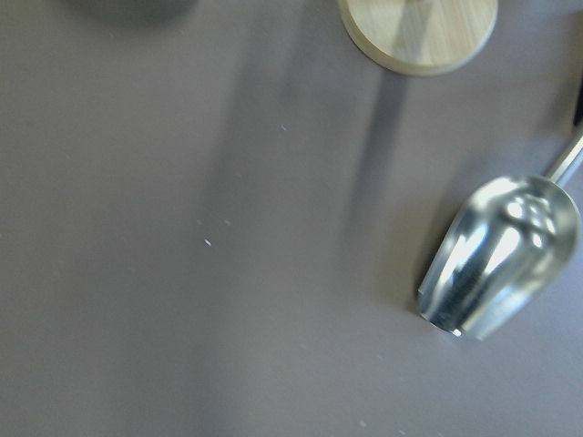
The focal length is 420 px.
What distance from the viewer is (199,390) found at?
0.343 metres

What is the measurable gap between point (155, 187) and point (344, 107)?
7.02 inches

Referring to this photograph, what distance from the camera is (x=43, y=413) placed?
32.9 cm

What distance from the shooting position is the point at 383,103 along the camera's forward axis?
14.93 inches

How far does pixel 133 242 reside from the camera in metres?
0.348

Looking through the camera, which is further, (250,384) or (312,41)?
(312,41)

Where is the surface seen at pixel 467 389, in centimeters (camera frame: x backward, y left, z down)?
(-36.4, -15.1, 14.9)

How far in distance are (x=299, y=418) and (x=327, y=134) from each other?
24.2 centimetres

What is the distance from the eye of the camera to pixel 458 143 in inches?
15.05

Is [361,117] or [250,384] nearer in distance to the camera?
[250,384]

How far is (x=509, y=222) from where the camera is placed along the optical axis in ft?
1.139

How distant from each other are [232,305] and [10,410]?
0.189 m

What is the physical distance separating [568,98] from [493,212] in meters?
0.154

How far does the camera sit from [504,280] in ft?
1.139

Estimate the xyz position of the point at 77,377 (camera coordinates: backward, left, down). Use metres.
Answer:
(-0.334, 0.171, 0.128)

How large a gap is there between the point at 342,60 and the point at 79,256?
281 mm

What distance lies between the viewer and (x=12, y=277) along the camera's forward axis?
336 millimetres

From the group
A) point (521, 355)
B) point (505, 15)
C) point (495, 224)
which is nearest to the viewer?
point (495, 224)

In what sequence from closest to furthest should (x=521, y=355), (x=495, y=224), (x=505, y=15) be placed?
(x=495, y=224), (x=521, y=355), (x=505, y=15)

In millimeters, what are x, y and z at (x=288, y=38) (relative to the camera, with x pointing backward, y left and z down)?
(-376, 4, -160)

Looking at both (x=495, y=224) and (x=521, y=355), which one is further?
(x=521, y=355)

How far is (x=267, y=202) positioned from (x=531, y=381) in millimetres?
280

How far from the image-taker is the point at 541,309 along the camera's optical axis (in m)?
0.376
